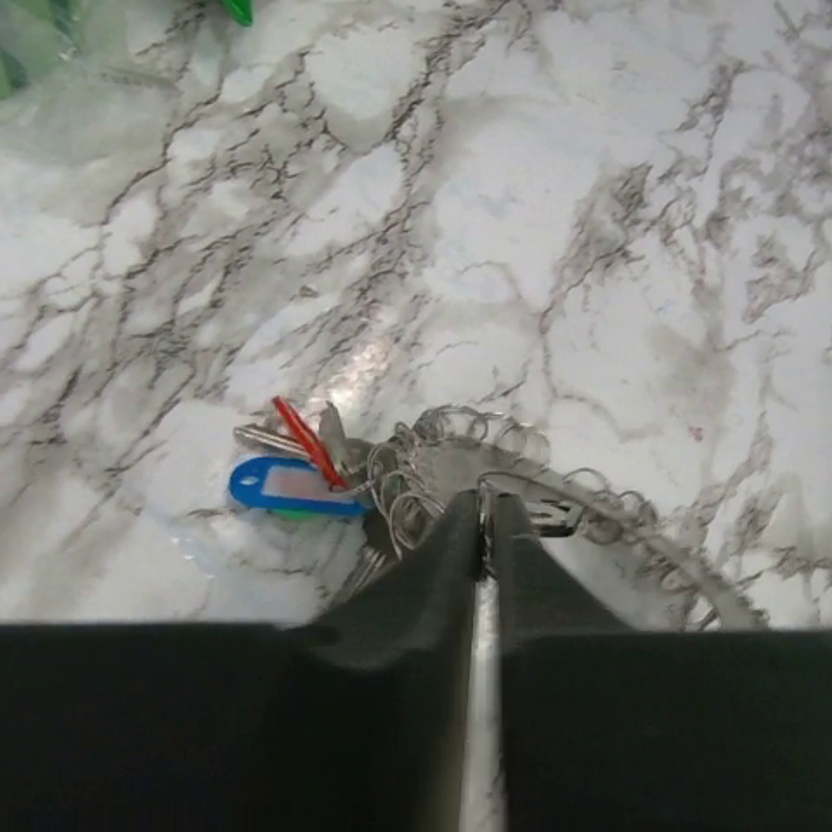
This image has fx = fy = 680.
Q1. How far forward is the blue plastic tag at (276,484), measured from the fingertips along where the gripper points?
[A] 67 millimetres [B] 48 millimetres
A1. B

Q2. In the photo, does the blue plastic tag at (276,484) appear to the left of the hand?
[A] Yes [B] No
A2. A

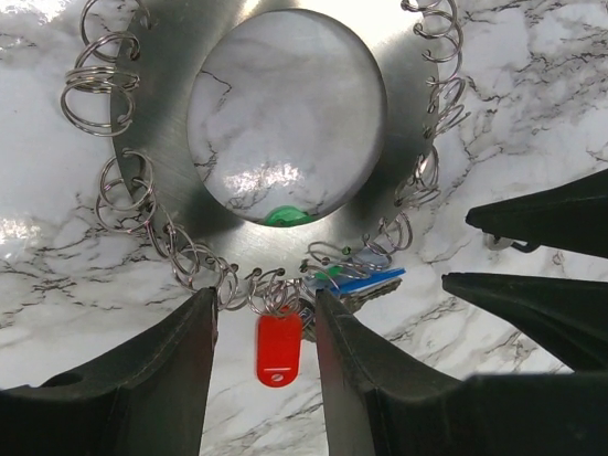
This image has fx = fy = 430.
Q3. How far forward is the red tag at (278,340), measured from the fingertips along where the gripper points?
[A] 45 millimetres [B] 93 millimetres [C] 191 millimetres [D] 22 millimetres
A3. D

